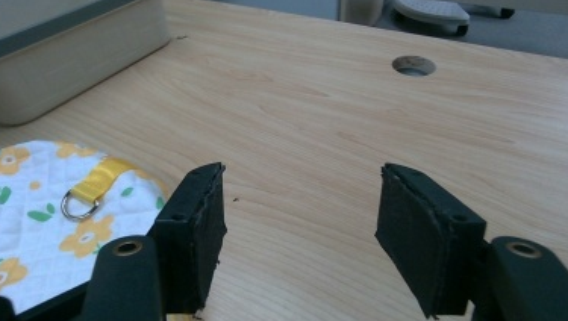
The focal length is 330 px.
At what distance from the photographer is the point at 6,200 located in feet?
0.64

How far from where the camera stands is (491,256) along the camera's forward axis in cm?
6.7

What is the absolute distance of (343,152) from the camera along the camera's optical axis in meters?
0.29

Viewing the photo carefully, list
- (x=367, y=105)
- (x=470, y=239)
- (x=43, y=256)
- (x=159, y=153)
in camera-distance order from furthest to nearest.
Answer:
(x=367, y=105)
(x=159, y=153)
(x=43, y=256)
(x=470, y=239)

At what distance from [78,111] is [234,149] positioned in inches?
7.89

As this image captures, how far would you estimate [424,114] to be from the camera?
0.33 metres

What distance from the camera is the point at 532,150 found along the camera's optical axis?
0.28 metres

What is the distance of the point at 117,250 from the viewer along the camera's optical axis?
65mm

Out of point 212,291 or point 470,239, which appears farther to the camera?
point 212,291

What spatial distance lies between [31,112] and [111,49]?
11.7cm

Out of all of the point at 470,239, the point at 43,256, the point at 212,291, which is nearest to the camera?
the point at 470,239

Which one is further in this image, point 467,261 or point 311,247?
point 311,247

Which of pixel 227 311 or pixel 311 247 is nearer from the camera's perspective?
pixel 227 311

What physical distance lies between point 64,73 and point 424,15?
1666 mm

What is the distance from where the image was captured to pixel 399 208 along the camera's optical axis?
90 mm

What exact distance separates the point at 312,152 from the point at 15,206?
21.8 cm

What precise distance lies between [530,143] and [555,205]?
0.07 metres

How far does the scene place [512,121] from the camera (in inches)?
12.29

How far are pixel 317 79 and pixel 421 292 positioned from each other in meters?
0.33

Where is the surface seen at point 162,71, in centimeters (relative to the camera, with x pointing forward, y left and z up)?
(41.8, 15.5, 11.4)

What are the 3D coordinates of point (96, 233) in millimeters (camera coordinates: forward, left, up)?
(184, 108, -42)

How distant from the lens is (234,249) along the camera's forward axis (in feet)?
0.75

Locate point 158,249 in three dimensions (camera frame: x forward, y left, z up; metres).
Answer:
(0.070, 0.027, -0.019)
